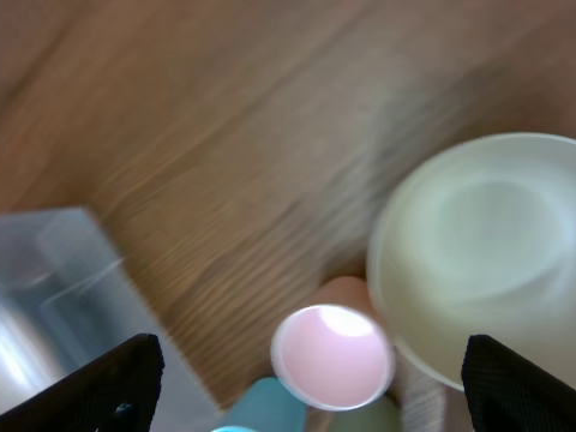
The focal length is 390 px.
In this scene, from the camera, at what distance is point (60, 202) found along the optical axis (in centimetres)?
40.7

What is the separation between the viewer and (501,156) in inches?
10.58

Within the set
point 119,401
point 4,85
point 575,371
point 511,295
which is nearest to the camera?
point 119,401

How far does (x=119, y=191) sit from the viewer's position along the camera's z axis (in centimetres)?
38.2

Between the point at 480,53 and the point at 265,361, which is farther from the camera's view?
the point at 265,361

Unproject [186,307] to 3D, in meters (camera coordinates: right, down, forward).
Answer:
(-0.098, 0.090, 0.385)

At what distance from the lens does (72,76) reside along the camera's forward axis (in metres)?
0.372

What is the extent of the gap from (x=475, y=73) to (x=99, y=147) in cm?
33.4

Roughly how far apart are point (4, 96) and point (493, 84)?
450mm

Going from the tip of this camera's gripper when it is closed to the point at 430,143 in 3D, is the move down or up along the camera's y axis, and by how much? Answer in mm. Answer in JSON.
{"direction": "up", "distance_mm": 89}

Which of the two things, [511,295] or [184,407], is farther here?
[184,407]

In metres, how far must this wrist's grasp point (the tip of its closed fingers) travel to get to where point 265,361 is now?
0.294

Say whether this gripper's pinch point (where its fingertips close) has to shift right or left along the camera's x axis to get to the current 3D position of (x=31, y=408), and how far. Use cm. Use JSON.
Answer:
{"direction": "left", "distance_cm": 4.4}

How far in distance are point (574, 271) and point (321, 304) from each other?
0.186 meters

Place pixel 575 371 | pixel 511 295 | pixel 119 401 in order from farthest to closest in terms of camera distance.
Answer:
pixel 511 295, pixel 575 371, pixel 119 401

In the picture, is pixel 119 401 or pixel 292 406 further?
pixel 292 406

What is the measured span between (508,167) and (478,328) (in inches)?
5.04

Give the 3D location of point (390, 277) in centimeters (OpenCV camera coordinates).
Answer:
(7.9, 4.7, 29.5)

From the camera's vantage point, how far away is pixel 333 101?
30.3 cm

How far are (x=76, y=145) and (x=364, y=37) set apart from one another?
0.289 metres

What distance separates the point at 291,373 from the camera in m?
0.266

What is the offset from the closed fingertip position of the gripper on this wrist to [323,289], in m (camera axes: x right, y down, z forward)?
(0.023, 0.022, 0.203)

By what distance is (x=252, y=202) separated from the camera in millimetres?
341

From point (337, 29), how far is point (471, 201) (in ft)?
0.537

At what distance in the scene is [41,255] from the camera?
1.326 ft

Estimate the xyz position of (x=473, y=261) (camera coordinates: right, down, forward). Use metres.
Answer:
(0.143, 0.035, 0.293)

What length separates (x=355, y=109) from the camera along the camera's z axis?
298mm
